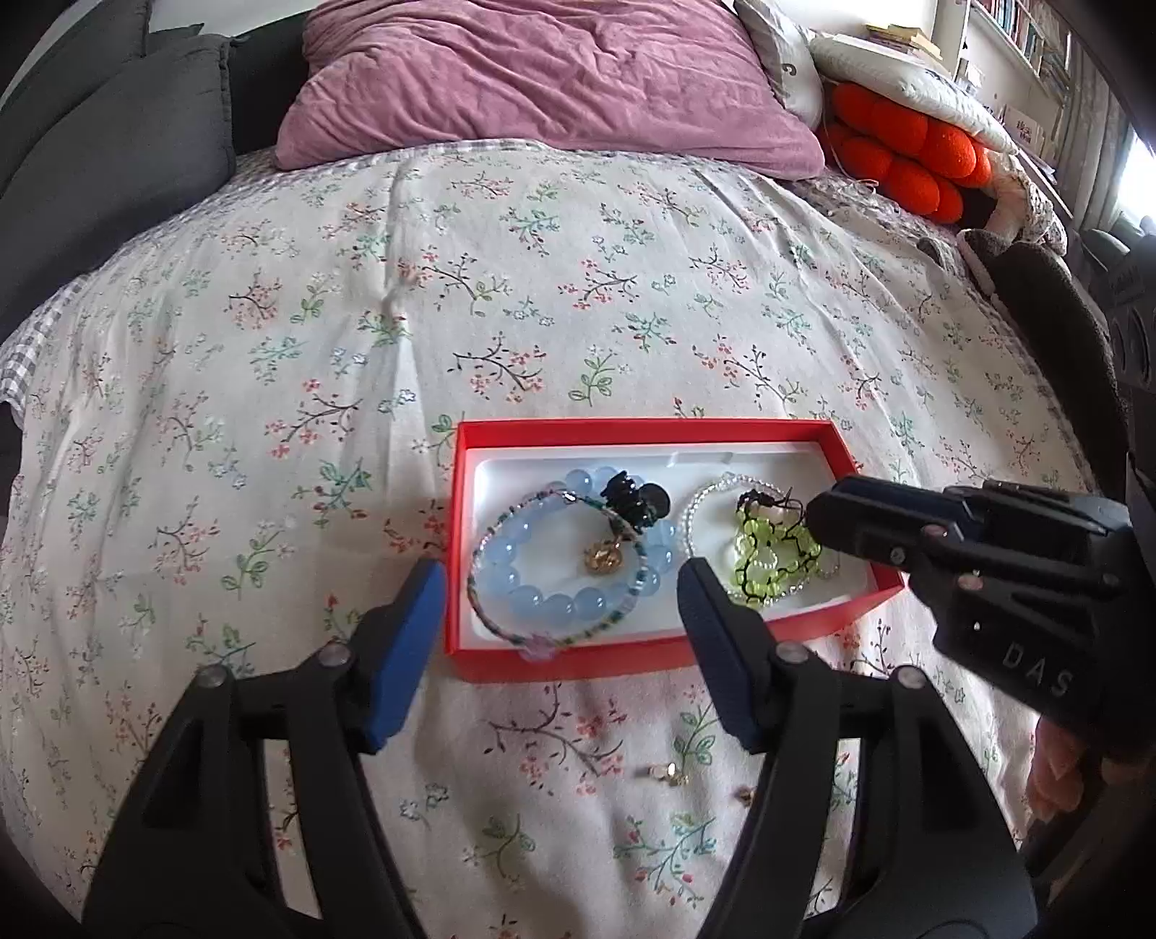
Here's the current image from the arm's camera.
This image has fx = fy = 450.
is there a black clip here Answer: Yes.
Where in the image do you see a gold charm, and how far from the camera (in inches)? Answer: (604, 557), 6.3 inches
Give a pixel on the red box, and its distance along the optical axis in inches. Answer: (636, 432), 7.2 inches
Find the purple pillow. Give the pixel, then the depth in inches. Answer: (548, 80), 16.6 inches
